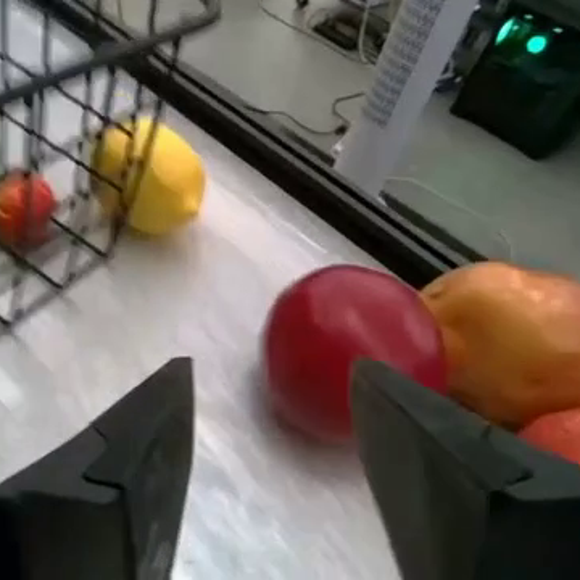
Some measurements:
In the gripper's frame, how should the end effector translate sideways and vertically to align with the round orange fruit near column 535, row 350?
right 11.1 cm, down 3.6 cm
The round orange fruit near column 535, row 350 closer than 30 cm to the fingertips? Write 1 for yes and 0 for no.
1
